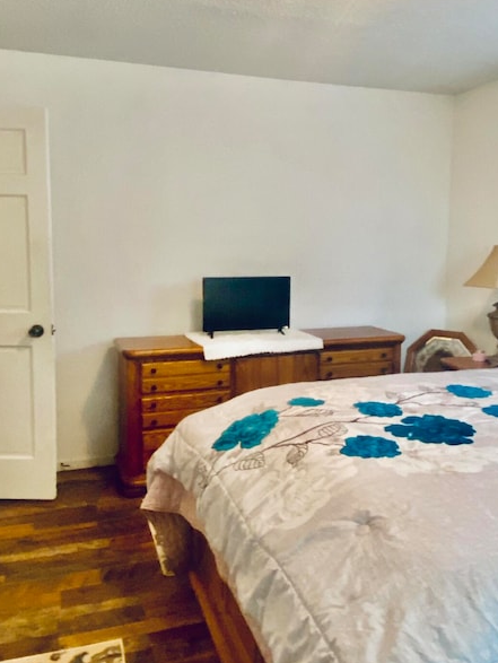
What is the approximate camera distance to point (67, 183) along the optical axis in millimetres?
3324

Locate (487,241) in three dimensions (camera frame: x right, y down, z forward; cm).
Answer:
(162, -62, 378)

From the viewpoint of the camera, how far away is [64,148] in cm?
329

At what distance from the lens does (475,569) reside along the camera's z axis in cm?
111

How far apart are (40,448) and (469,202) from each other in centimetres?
320

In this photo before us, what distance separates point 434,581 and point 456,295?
333 cm

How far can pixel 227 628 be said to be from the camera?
76.0 inches

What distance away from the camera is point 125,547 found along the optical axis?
2.73m

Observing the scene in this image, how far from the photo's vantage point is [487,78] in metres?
3.52

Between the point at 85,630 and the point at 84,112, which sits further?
the point at 84,112

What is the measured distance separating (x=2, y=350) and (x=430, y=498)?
2472mm

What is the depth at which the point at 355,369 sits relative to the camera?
3587 mm

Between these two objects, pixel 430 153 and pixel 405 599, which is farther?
pixel 430 153

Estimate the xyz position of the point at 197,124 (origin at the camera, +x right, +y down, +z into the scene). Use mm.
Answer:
(-326, -1302, 3488)

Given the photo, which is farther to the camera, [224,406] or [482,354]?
[482,354]

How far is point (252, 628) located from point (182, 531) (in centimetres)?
102

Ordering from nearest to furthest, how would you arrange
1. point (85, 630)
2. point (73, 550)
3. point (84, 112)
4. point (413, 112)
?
point (85, 630), point (73, 550), point (84, 112), point (413, 112)

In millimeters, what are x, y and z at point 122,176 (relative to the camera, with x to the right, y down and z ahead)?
(-770, -945, 3407)

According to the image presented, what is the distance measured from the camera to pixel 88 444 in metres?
3.61

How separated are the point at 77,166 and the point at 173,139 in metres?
0.60

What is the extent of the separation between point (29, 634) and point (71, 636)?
6.1 inches

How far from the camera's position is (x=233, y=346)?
3260mm

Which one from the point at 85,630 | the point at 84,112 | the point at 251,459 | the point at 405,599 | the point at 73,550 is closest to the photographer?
the point at 405,599
